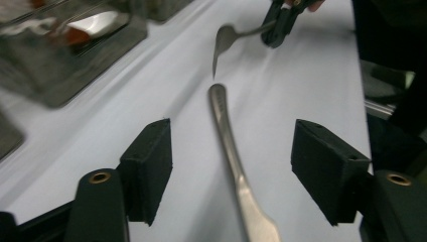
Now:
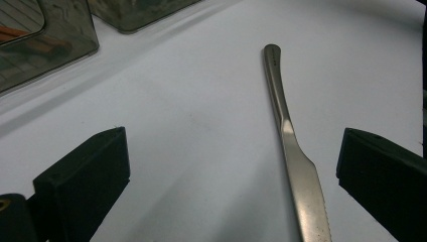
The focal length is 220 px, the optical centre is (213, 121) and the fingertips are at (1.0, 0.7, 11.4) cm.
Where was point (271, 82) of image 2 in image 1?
[219, 130]
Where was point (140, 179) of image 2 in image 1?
out of view
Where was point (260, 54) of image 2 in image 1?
[206, 96]
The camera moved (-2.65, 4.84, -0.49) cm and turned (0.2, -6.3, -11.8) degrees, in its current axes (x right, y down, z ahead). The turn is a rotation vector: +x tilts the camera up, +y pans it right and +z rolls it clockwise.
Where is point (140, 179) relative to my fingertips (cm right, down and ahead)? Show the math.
Same point in image 1: out of view, so can't triangulate
Estimated depth ≈ 12.7 cm
Right of the camera = (x - centre x) × depth / focal length = (140 - 213) × 12.7 / 220 = -4.2 cm
Down from the camera = (y - centre y) × depth / focal length = (179 - 121) × 12.7 / 220 = 3.3 cm
Offset = (right, down, depth) - fingertips = (-4.2, 3.3, 12.7) - (1.0, 0.7, 11.4) = (-5.2, 2.6, 1.3) cm
If I closed now, would that point be between the fingertips? no
